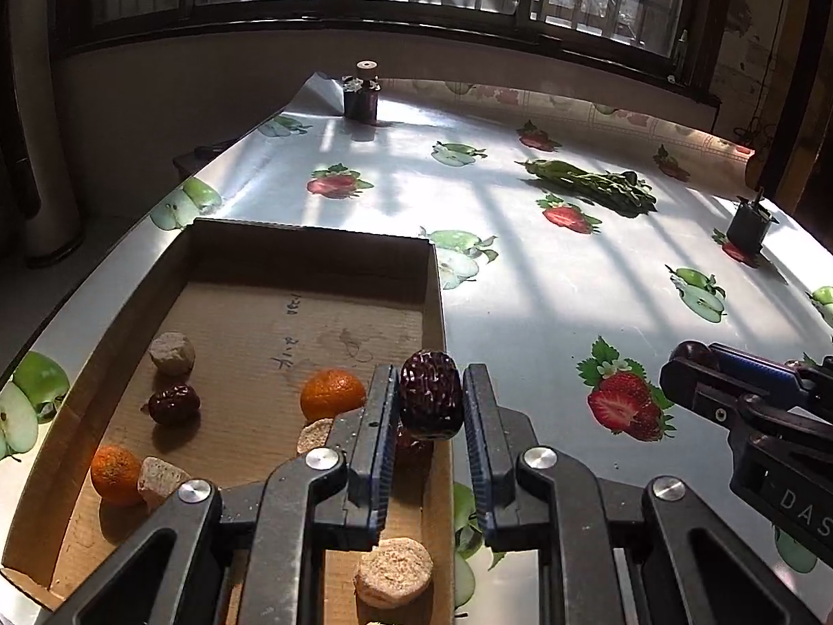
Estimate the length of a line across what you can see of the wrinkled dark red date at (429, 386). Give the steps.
True size ≈ 2.6 cm
Opposite edges: (427, 351), (434, 440)
Size in the image = √((434 − 427)² + (440 − 351)²) = 89 px
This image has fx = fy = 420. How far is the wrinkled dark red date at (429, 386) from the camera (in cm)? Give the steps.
Distance from the camera = focal length × true size ÷ size in the image = 420 × 2.6 ÷ 89 = 12.3 cm
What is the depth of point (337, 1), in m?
1.229
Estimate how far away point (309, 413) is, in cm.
20.3
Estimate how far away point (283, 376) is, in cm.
24.3
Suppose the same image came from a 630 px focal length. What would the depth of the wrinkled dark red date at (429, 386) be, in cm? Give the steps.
Distance from the camera = focal length × true size ÷ size in the image = 630 × 2.6 ÷ 89 = 18.4 cm
